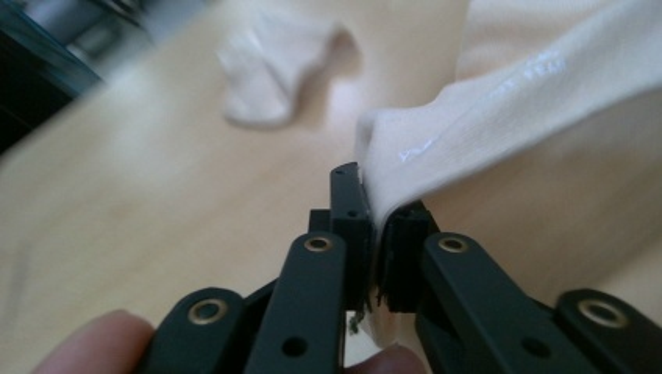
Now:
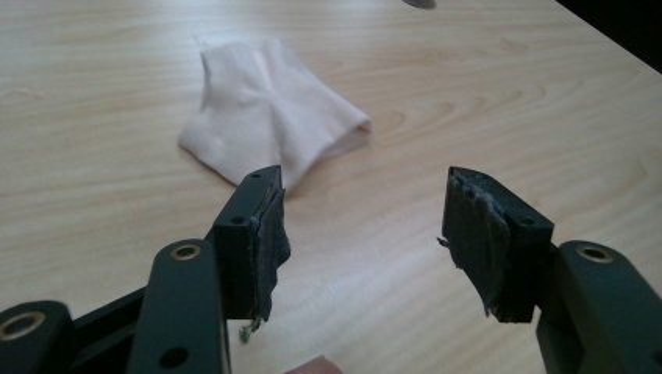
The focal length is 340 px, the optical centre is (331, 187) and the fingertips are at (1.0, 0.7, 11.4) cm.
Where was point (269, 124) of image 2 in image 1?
[267, 74]
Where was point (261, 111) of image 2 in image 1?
[260, 69]
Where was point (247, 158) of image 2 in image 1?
[261, 104]
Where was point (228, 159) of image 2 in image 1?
[252, 112]
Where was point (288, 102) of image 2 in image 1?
[274, 52]
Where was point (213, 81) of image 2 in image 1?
[227, 69]
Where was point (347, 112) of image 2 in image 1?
[317, 30]
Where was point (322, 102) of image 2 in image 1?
[298, 35]
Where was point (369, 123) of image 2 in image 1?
[341, 27]
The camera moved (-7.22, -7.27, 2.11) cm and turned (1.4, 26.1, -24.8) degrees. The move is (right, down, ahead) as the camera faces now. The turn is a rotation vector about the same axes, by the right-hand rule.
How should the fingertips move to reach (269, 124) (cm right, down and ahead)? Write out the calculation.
In image 1: (267, 74)
Lens distortion: small
Corrected for the turn = (267, 74) rotated by (-1.4, -26.1, 24.8) degrees = (153, 8)
Parallax in x = 153 - 269 = -116 px
Pixels from centre = 153 - 331 = -178 px
Depth = (focal length * move right - pixels from centre * move ahead) / parallax = (340 * (-7.22) - (-178) * 2.11) / (-116) = (-2454.8 - (-375.58)) / (-116) = -2079.22 / (-116) = 17.9 cm
Right of the camera = (x - centre x) * depth / focal length = (269 - 331) * 17.9 / 340 = -3.3 cm
Down from the camera = (y - centre y) * depth / focal length = (124 - 187) * 17.9 / 340 = -3.3 cm
From the fingertips = (right, down, depth) - fingertips = (-3.3, -3.3, 17.9) - (1.0, 0.7, 11.4) = (-4.3, -4.0, 6.5) cm
Between the fingers? no
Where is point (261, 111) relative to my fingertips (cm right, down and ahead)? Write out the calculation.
In image 1: (260, 69)
Lens distortion: small
Corrected for the turn = (260, 69) rotated by (-1.4, -26.1, 24.8) degrees = (147, -2)
Parallax in x = 147 - 261 = -114 px
Pixels from centre = 147 - 331 = -184 px
Depth = (focal length * move right - pixels from centre * move ahead) / parallax = (340 * (-7.22) - (-184) * 2.11) / (-114) = (-2454.8 - (-388.24)) / (-114) = -2066.56 / (-114) = 18.1 cm
Right of the camera = (x - centre x) * depth / focal length = (261 - 331) * 18.1 / 340 = -3.7 cm
Down from the camera = (y - centre y) * depth / focal length = (111 - 187) * 18.1 / 340 = -4.0 cm
From the fingertips = (right, down, depth) - fingertips = (-3.7, -4.0, 18.1) - (1.0, 0.7, 11.4) = (-4.7, -4.7, 6.7) cm
Between the fingers? no
